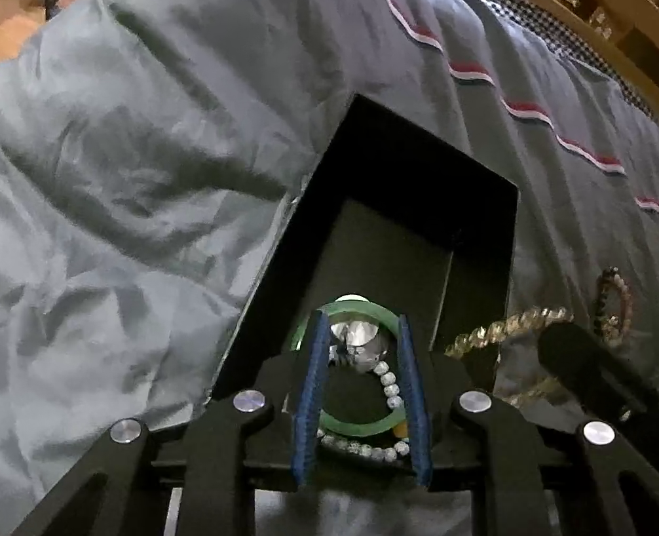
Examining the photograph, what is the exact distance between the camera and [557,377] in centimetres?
10.9

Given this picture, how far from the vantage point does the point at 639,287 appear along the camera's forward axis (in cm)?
29.9

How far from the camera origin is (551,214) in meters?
0.29

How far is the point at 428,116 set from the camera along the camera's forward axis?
297 mm

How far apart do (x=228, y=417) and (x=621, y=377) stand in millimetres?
106

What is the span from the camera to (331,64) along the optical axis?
23.8cm

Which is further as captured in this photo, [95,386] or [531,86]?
[531,86]

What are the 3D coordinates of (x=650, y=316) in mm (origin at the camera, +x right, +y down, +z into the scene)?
(299, 55, 292)

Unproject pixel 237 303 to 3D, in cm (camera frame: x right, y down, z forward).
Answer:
(-4.8, 1.9, 20.7)

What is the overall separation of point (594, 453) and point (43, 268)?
0.20 meters

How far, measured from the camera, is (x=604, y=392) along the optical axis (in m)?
0.09

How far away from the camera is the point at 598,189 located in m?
0.33

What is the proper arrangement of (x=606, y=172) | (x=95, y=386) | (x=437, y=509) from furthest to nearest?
(x=606, y=172), (x=437, y=509), (x=95, y=386)

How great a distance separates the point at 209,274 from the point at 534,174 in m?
0.27

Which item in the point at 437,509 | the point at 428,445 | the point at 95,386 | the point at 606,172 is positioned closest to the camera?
the point at 428,445

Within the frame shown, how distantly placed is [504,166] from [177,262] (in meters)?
0.25

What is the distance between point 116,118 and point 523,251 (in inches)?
10.76

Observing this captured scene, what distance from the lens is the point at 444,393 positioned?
8.0 centimetres

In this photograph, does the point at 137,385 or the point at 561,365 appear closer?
the point at 561,365

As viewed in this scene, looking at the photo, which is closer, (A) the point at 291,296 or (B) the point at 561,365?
(B) the point at 561,365

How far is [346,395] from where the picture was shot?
209mm

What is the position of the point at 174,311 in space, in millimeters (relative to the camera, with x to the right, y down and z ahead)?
(-76, 22, 187)

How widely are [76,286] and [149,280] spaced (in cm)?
4.0
